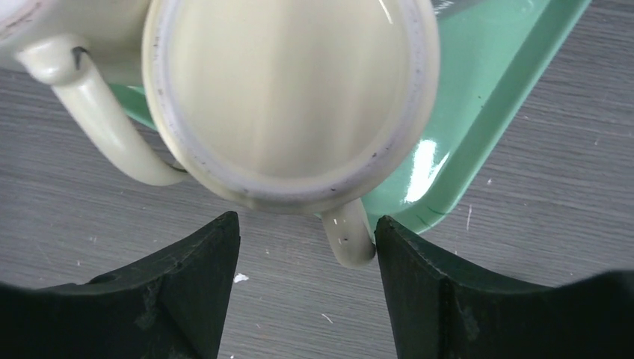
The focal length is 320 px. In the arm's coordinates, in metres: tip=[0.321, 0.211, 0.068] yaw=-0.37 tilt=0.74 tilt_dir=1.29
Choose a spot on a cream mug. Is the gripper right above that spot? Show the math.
Cream mug: at (291, 82)
Going straight down, the gripper lands at: (315, 199)
Offset right in the image ≈ -0.001 m
Offset up in the image ≈ 0.057 m
Image right, in the arm's axes = (cos(yaw), sin(yaw)) = (cos(-0.37), sin(-0.37)) = (0.932, -0.362)
Image up, in the arm's axes = (-sin(yaw), cos(yaw)) = (0.362, 0.932)
Move = offset right · image right + offset up · image up = -0.001 · (0.932, -0.362) + 0.057 · (0.362, 0.932) = (0.020, 0.053) m
Target = tip + move = (0.321, 0.211) + (0.020, 0.053) = (0.341, 0.264) m
Length of the move = √(0.020² + 0.053²) = 0.057 m
Lined up (within 0.02 m)? 0.057 ≥ 0.02, so no
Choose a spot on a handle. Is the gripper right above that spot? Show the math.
Handle: at (56, 60)
Going straight down, the gripper lands at: (315, 199)
Offset right in the image ≈ -0.065 m
Offset up in the image ≈ 0.060 m
Image right, in the arm's axes = (cos(yaw), sin(yaw)) = (cos(-0.37), sin(-0.37)) = (0.932, -0.362)
Image up, in the arm's axes = (-sin(yaw), cos(yaw)) = (0.362, 0.932)
Move = offset right · image right + offset up · image up = -0.065 · (0.932, -0.362) + 0.060 · (0.362, 0.932) = (-0.039, 0.079) m
Target = tip + move = (0.321, 0.211) + (-0.039, 0.079) = (0.282, 0.290) m
Length of the move = √((-0.039)² + 0.079²) = 0.088 m
Lined up (within 0.02 m)? 0.088 ≥ 0.02, so no
